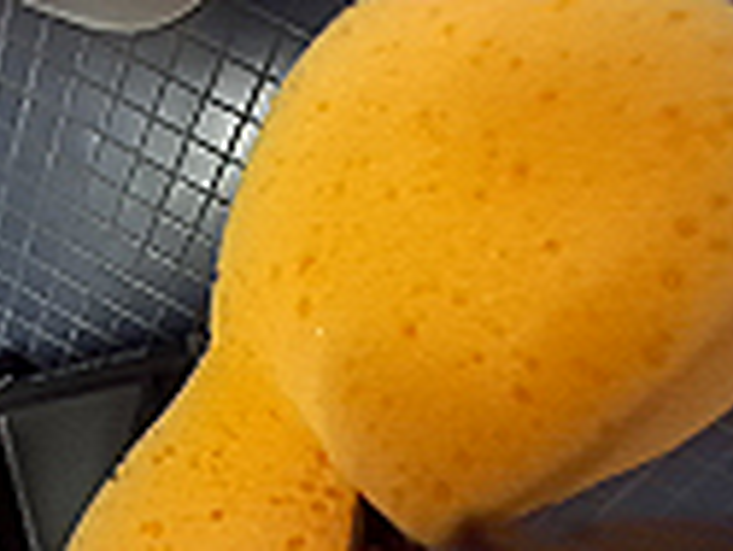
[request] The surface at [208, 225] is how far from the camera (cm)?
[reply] 59.8
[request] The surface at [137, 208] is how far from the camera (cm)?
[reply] 60.3
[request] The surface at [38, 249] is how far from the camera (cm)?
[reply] 64.9
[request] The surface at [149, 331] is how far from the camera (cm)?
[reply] 66.3
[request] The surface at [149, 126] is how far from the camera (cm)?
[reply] 56.5
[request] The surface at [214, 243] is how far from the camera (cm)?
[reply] 60.7
